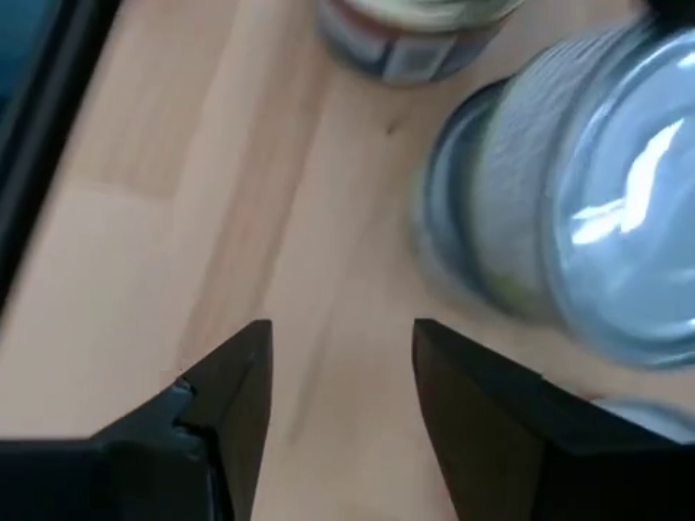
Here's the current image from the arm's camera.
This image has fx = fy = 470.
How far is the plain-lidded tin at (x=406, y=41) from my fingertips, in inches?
approx. 4.2 inches
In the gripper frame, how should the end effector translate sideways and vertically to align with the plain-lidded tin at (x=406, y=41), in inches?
right 1.1 inches / up 2.7 inches
